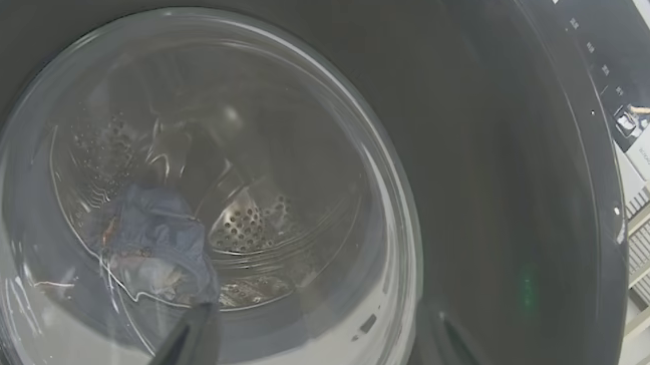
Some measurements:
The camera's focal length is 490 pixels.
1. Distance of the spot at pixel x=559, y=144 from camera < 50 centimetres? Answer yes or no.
yes
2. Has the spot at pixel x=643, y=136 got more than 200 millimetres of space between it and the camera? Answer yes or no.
yes
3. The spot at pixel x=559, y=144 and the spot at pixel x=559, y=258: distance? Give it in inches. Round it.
2
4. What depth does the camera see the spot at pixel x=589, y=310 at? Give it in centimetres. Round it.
21
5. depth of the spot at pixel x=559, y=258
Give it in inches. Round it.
8
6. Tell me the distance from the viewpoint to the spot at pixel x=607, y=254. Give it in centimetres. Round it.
21
